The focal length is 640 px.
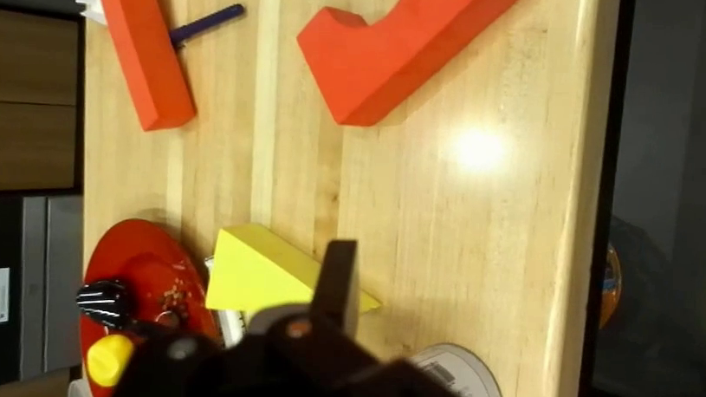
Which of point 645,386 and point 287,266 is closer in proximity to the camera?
point 287,266

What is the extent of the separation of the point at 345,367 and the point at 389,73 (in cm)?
30.7

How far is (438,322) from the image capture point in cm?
42.7

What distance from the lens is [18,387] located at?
2.76 metres

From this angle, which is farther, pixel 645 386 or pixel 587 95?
pixel 645 386

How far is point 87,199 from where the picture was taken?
78.2cm

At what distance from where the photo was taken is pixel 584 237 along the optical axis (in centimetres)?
36.4

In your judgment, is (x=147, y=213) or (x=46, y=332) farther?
(x=46, y=332)

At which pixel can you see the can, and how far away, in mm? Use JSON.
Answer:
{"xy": [465, 374], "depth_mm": 396}

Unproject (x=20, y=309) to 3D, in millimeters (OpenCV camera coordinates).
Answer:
(-1271, 430, 2595)

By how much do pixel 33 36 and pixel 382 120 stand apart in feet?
8.43

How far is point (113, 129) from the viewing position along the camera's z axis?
729 mm

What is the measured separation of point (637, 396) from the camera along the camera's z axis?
1348 mm

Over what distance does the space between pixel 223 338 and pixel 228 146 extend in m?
0.17

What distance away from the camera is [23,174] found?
2571 millimetres

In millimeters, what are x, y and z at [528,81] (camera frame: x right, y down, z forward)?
(104, -69, 366)

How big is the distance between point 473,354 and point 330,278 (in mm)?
299

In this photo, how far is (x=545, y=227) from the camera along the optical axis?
0.37m

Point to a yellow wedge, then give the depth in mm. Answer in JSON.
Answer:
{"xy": [257, 276], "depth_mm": 499}
